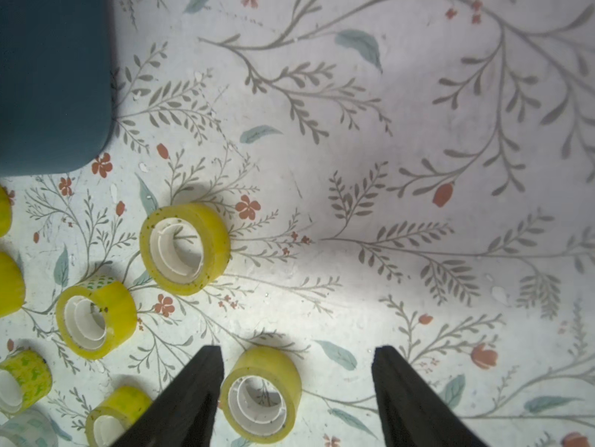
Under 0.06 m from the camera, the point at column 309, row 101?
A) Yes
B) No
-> B) No
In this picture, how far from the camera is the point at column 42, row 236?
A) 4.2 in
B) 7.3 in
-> B) 7.3 in
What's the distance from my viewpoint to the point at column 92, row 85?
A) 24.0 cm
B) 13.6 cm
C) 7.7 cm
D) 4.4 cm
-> B) 13.6 cm
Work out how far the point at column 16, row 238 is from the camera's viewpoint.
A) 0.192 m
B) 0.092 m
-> A) 0.192 m
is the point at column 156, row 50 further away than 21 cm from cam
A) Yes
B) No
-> B) No
